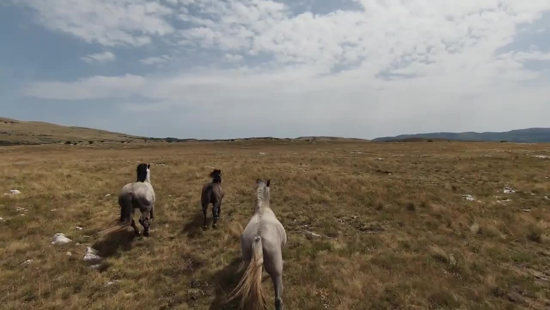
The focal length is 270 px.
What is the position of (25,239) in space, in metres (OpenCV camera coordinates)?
(-9.49, 3.20, 10.38)

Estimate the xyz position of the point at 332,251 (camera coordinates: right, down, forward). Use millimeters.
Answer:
(2152, 3603, 10227)

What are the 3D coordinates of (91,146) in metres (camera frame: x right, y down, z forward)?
(-49.66, -2.38, 73.69)

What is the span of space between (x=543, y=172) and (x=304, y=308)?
29365 mm

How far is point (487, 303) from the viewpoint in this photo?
7.11 m

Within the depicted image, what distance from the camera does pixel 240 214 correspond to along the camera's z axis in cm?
1418

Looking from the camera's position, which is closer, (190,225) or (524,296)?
(524,296)

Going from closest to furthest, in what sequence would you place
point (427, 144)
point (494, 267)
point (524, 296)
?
point (524, 296) → point (494, 267) → point (427, 144)

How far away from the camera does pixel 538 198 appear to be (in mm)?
16844

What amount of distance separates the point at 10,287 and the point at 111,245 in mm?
3061

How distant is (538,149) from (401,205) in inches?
1982

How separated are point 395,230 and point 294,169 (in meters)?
14.5

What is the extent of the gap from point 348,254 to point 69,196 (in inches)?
624

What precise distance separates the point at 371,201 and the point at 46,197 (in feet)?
60.8

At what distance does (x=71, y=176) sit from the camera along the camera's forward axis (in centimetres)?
2078

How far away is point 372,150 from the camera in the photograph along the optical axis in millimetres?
54688

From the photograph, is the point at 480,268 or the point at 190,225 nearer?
the point at 480,268

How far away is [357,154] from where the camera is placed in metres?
44.3

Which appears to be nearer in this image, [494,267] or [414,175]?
[494,267]

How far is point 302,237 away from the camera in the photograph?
11508 mm

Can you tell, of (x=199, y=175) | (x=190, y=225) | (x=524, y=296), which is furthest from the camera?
(x=199, y=175)

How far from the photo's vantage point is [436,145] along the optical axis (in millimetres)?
63750

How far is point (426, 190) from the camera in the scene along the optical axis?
18.6 metres
